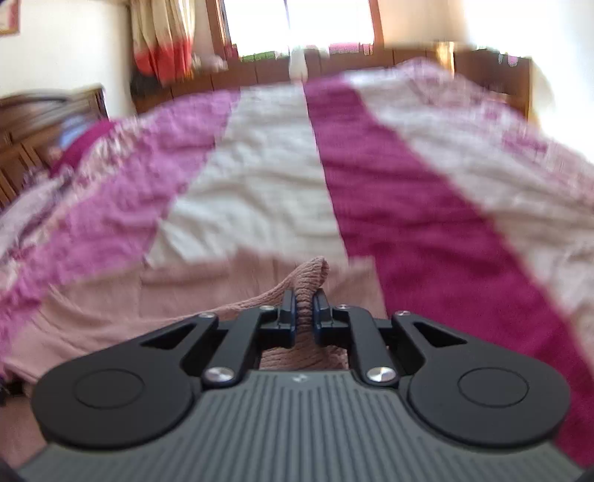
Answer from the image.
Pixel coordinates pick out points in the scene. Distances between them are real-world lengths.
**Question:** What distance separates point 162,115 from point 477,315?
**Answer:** 139.7 cm.

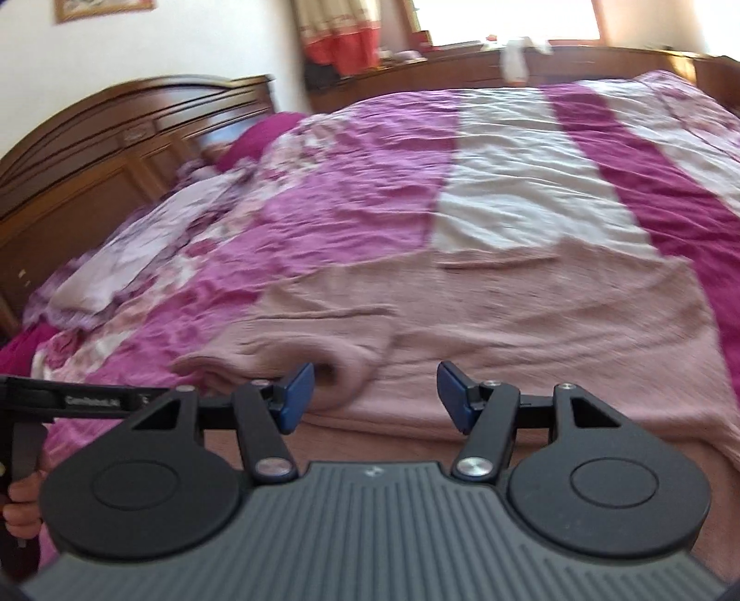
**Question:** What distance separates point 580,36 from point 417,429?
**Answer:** 293.2 cm.

